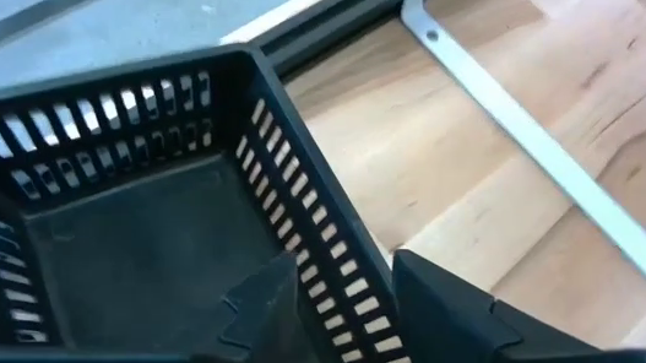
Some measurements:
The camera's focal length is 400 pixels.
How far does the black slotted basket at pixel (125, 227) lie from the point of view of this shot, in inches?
6.3in.
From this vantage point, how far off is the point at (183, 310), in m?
0.153m.
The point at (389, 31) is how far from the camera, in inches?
8.5in.
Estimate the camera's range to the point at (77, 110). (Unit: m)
0.126m.
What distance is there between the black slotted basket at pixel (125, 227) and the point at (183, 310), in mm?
42mm.
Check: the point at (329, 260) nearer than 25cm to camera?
Yes.
